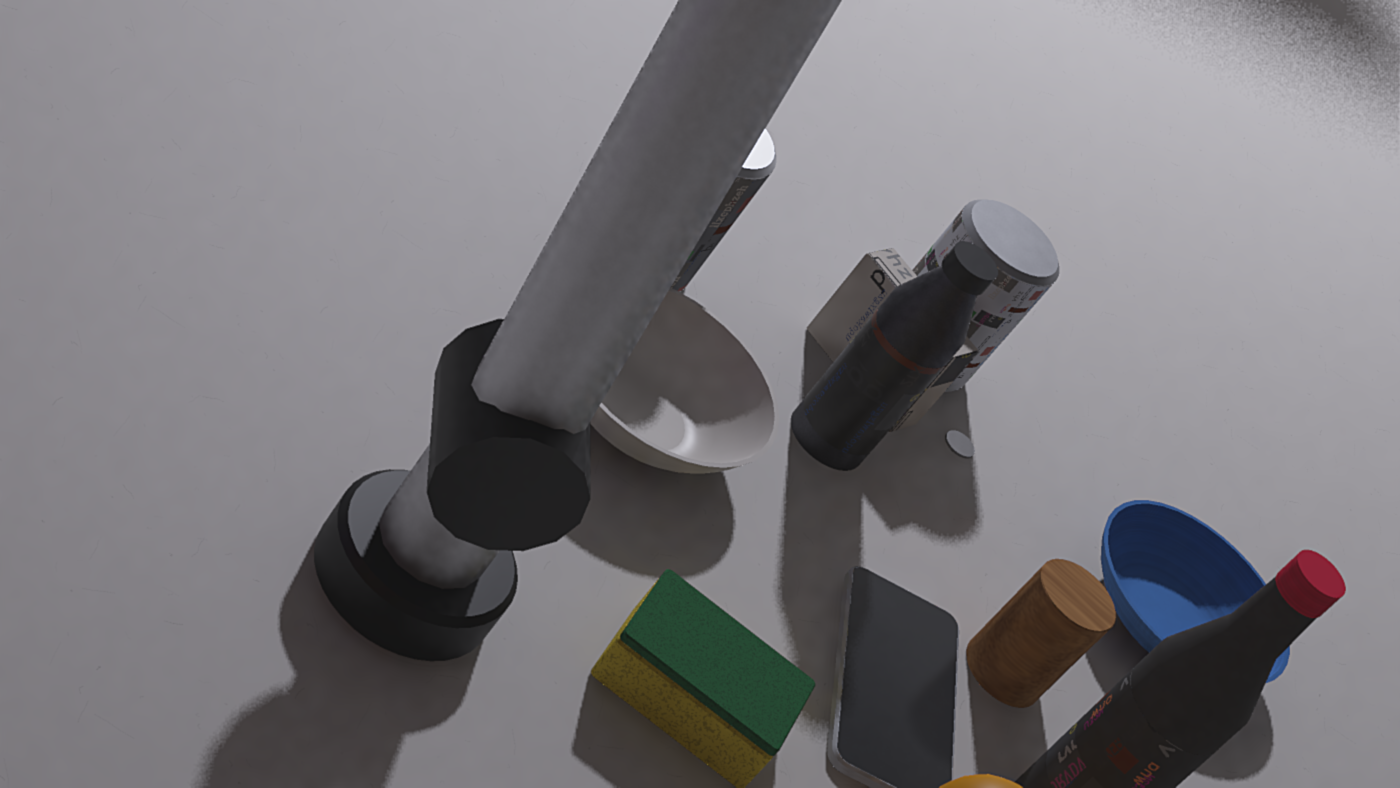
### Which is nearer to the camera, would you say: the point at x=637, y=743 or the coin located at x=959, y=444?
point at x=637, y=743

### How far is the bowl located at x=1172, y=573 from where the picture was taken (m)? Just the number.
1.57

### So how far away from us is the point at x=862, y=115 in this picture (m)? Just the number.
1.77

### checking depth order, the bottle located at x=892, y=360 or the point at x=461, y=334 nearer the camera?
point at x=461, y=334

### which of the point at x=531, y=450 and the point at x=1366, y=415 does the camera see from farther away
point at x=1366, y=415

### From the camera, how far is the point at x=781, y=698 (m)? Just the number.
1.24

